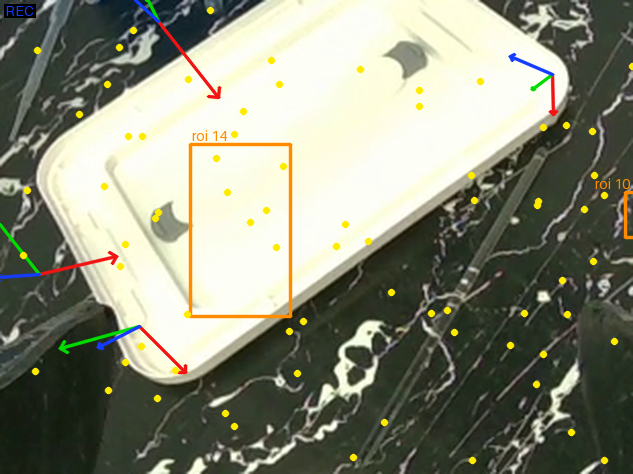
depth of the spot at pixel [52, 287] 49.9 centimetres
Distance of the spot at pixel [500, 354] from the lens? 38.7 centimetres
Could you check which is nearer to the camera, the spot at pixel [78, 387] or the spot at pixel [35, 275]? the spot at pixel [78, 387]
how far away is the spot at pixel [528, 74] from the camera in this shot 46.1 centimetres
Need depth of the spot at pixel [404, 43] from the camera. 51.4 centimetres
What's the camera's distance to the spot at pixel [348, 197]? 46.1 centimetres
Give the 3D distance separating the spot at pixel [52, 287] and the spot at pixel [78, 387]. 38.7 centimetres
